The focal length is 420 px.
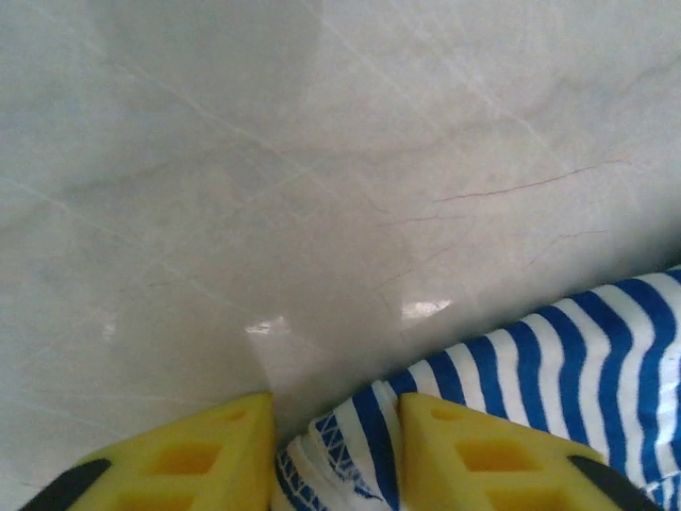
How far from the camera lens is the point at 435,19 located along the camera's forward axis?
65 millimetres

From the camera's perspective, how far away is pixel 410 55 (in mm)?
67

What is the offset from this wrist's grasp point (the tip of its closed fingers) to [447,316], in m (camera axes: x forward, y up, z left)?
(0.000, 0.022, -0.024)

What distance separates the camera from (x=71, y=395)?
0.078 metres

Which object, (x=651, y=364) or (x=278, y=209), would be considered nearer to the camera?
(x=278, y=209)

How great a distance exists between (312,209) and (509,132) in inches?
1.55

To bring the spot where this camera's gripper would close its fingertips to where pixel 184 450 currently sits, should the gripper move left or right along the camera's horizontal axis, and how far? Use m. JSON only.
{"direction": "left", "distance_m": 0.026}

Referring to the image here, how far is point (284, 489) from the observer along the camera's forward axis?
8.4cm

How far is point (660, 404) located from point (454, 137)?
86mm

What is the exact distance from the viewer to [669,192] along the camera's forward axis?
94 mm

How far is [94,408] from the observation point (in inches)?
3.16

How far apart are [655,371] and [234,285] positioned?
97 mm

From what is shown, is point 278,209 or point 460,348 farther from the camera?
point 460,348

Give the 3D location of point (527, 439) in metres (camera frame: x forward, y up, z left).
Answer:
(0.068, -0.030, -0.032)

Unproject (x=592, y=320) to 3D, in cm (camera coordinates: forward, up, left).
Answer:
(9.3, -1.4, -5.8)

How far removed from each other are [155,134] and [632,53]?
0.085m

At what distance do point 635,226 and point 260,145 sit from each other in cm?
8.7

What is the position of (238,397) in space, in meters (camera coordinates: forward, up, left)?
(0.088, -0.030, 0.020)

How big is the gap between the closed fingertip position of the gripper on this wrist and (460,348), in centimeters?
3.1

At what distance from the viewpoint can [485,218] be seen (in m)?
0.084

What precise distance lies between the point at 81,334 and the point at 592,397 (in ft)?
0.358

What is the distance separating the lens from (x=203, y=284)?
0.246ft

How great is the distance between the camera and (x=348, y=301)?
0.277ft
